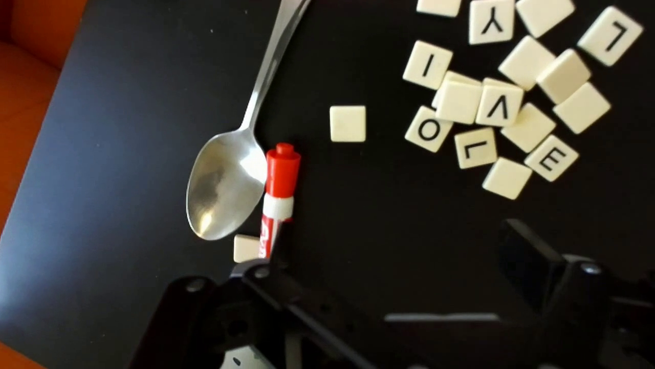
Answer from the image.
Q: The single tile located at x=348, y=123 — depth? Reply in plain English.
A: About 19.8 centimeters.
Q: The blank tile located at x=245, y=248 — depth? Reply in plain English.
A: About 23.5 centimeters.
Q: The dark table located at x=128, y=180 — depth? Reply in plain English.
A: About 23.1 centimeters.
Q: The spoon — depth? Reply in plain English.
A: About 21.3 centimeters.
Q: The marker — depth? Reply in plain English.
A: About 20.1 centimeters.
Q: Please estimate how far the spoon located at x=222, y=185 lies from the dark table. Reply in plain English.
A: Around 6.6 centimeters.
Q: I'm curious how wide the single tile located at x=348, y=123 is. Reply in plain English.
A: The single tile located at x=348, y=123: about 1.9 centimeters.
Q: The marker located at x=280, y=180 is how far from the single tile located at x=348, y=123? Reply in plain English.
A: About 4.7 centimeters.
